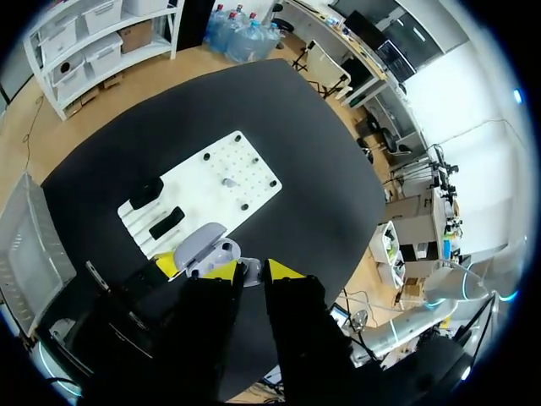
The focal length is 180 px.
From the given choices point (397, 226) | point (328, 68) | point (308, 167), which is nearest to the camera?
point (308, 167)

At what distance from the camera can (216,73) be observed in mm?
392

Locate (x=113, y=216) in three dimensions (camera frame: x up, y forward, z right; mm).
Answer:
(-36, 242, -263)

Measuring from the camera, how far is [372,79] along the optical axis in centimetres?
149.2

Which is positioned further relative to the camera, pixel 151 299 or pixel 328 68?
pixel 328 68

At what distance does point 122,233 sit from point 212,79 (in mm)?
417

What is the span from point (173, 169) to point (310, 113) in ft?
1.378

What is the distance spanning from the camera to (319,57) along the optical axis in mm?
1021

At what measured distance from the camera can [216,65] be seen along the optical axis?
51.83 inches

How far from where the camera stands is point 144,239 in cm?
25.4

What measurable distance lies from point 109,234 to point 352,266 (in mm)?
585

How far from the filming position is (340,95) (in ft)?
4.588

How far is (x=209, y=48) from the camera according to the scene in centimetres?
133.8

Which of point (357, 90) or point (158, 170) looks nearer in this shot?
point (158, 170)

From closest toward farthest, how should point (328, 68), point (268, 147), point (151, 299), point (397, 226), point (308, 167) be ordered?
point (151, 299), point (268, 147), point (308, 167), point (328, 68), point (397, 226)

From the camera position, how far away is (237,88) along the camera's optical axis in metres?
0.404

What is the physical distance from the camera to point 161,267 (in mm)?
116

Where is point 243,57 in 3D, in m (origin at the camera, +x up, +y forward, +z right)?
(1.356, 1.334, -0.150)

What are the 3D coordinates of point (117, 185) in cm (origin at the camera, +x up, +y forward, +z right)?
(2.2, 25.5, -26.5)

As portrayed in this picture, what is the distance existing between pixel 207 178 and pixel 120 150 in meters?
0.197

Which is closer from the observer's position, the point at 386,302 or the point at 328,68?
the point at 328,68

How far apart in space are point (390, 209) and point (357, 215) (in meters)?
1.611

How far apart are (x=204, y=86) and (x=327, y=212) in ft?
1.451
